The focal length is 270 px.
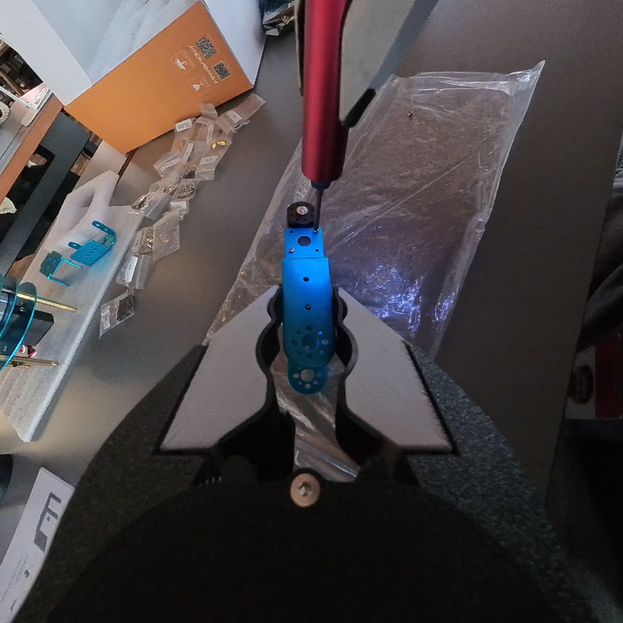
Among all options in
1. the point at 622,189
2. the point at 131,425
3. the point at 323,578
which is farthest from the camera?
the point at 622,189

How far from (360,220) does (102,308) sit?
316 millimetres

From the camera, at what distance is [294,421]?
177 mm

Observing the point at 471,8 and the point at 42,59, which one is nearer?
the point at 471,8

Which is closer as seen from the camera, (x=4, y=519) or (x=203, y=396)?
(x=203, y=396)

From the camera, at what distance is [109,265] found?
13.73 inches

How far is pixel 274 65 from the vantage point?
346 mm

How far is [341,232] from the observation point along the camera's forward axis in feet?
0.69

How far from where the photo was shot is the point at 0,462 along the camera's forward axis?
0.30 meters

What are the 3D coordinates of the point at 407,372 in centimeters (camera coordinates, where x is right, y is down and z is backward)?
(2.9, 1.9, -8.3)

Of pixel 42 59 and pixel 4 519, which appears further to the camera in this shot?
pixel 42 59

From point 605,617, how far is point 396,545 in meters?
0.32

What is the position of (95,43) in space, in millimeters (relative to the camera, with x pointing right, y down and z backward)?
(-346, -429, -435)

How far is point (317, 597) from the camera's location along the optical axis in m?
0.04

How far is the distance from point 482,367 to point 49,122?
4.495 feet

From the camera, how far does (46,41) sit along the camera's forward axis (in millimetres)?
320

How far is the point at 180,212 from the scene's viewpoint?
0.32 meters

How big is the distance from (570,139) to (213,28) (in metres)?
0.35

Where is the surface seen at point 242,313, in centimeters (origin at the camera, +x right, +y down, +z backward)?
(-2.8, 0.1, -10.9)

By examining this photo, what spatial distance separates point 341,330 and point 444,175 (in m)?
0.16

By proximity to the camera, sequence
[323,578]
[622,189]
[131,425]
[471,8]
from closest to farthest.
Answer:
[323,578] → [131,425] → [471,8] → [622,189]

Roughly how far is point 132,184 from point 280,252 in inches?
13.35

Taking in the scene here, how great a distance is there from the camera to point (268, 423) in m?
0.07
